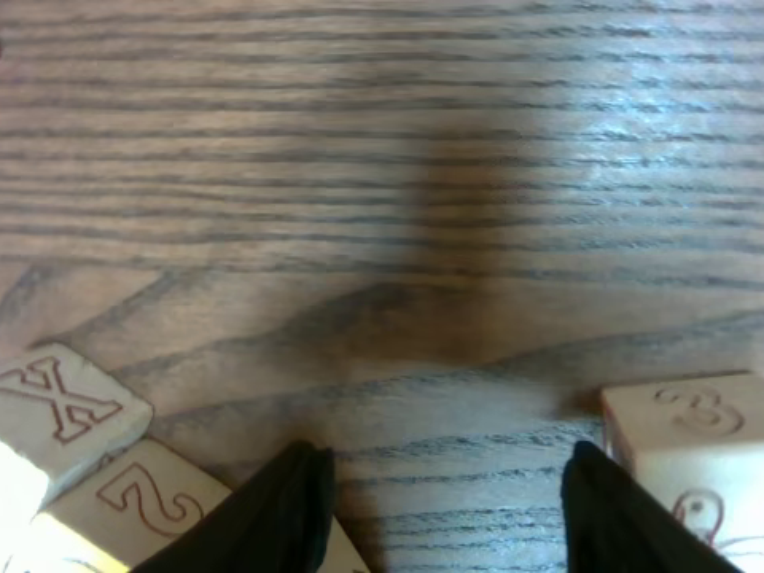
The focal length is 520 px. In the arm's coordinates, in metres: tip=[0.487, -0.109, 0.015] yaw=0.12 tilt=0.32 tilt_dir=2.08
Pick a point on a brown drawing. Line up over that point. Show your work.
Brown drawing: at (34, 382)
Going straight down, the gripper lands at: (435, 429)
Offset right in the image ≈ -0.082 m
Offset up in the image ≈ 0.010 m
Image right, in the arm's axes = (cos(yaw), sin(yaw)) = (cos(0.12), sin(0.12)) = (0.993, 0.120)
Image up, in the arm's axes = (-sin(yaw), cos(yaw)) = (-0.120, 0.993)
Move = offset right * image right + offset up * image up = -0.082 * (0.993, 0.120) + 0.010 * (-0.120, 0.993) = (-0.083, 0.000) m
Target = tip + move = (0.487, -0.109) + (-0.083, 0.000) = (0.404, -0.109) m
Length of the move = sqrt((-0.083)^2 + 0.000^2) = 0.083 m
Lined up to begin with (within 0.02 m)? 0.083 >= 0.02, so no
